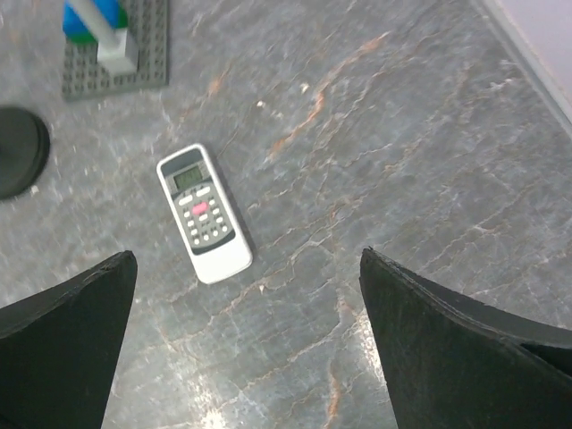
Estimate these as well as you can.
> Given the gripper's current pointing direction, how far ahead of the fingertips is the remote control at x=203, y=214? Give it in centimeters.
15.3 cm
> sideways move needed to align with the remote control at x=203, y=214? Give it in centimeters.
left by 4.3 cm
